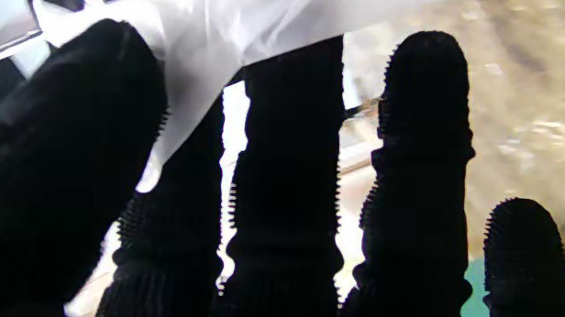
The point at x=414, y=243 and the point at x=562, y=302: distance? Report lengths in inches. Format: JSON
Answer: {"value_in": 1.6}
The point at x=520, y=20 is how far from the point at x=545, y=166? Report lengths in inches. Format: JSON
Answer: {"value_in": 4.6}
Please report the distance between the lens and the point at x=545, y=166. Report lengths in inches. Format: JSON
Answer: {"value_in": 14.9}
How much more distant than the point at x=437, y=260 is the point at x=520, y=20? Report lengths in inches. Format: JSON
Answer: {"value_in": 7.8}
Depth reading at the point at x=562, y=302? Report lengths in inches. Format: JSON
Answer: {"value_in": 5.0}
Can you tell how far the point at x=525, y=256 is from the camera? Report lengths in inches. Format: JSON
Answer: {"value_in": 5.2}
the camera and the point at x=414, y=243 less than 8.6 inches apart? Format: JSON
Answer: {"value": true}
